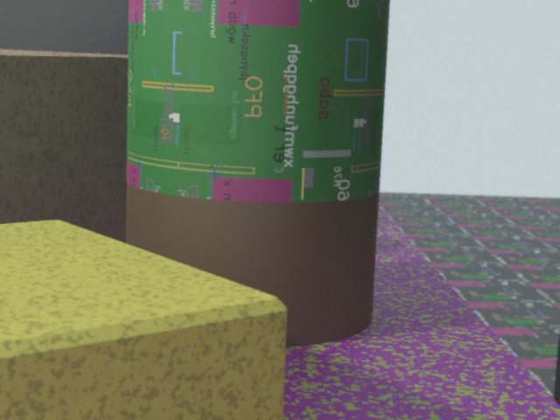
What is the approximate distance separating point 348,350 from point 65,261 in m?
0.090

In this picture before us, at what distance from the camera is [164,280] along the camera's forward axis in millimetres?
201

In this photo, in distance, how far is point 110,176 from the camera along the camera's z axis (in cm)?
37.6

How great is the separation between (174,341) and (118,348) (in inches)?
0.44

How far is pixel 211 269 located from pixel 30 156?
97 mm

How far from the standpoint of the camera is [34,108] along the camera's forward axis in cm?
33.0

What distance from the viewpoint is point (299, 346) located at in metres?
0.272

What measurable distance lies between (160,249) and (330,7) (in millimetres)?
80

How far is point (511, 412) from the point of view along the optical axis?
0.227 metres

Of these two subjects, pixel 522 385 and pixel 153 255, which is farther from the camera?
pixel 522 385

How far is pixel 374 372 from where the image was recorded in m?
0.252

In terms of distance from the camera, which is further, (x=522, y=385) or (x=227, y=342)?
(x=522, y=385)

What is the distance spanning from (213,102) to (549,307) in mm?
2630

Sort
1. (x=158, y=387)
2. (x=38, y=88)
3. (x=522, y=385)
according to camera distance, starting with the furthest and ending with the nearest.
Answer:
(x=38, y=88), (x=522, y=385), (x=158, y=387)

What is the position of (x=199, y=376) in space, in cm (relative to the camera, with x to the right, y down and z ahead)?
(-1.5, 3.0, 17.8)

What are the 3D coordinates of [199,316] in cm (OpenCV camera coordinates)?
(-1.4, 1.9, 17.8)

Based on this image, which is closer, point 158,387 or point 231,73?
point 158,387

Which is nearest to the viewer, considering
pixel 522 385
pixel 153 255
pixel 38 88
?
pixel 153 255

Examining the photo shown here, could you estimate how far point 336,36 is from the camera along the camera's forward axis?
0.261 metres

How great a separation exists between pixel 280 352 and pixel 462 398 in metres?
0.065

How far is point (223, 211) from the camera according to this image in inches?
10.35

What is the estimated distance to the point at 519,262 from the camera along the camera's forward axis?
3344mm

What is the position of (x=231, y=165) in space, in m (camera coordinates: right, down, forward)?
(-0.013, -0.012, 0.261)
